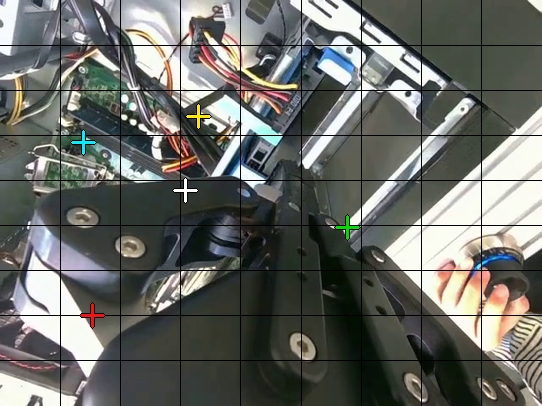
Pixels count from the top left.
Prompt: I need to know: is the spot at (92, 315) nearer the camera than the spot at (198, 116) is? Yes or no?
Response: Yes.

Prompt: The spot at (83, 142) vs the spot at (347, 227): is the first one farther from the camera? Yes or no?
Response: Yes.

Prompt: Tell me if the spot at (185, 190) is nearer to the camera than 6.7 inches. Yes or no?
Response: Yes.

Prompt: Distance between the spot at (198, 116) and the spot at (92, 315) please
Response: Approx. 11.4 inches.

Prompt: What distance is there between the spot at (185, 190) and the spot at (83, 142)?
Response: Approx. 11.8 inches.

